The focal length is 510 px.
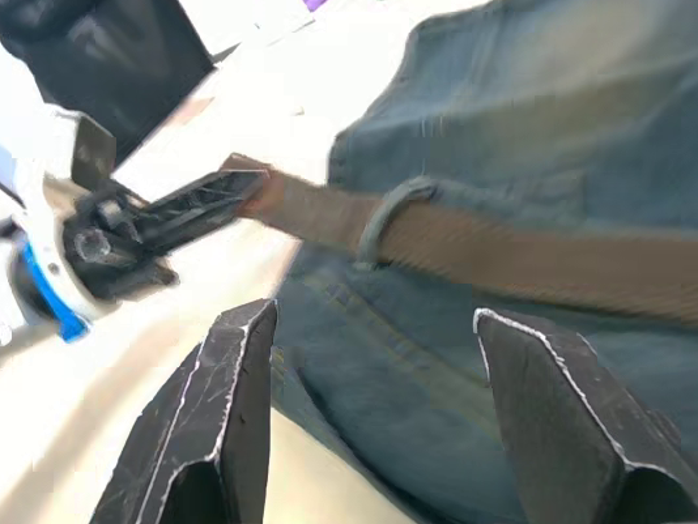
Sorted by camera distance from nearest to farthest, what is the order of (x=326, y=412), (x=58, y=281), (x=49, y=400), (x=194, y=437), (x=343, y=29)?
(x=194, y=437), (x=326, y=412), (x=58, y=281), (x=49, y=400), (x=343, y=29)

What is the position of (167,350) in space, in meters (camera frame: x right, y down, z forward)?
(-0.109, 0.053, 0.308)

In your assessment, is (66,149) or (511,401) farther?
(66,149)

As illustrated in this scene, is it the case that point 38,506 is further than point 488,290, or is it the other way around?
point 38,506

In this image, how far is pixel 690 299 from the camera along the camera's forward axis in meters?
0.145

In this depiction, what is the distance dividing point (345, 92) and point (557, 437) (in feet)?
1.295

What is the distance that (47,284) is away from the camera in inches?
9.72

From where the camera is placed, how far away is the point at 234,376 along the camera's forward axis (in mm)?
70

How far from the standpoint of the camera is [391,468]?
0.526 ft

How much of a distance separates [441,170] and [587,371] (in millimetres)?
204

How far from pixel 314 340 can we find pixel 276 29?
0.571 metres

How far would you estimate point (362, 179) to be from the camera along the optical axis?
300 millimetres

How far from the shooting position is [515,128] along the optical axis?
255 mm

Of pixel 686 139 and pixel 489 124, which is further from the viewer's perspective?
pixel 489 124

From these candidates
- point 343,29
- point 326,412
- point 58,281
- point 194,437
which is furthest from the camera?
point 343,29

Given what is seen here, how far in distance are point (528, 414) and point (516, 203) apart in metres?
0.152

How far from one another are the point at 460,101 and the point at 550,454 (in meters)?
0.264

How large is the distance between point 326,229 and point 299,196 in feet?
0.084

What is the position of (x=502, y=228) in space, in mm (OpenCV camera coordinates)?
(62, -14, 206)

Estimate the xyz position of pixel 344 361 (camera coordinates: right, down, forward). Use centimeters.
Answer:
(-0.2, 3.9, 20.4)

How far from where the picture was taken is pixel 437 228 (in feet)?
0.735

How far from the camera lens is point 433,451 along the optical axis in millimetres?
156

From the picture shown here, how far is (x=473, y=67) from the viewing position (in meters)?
0.328
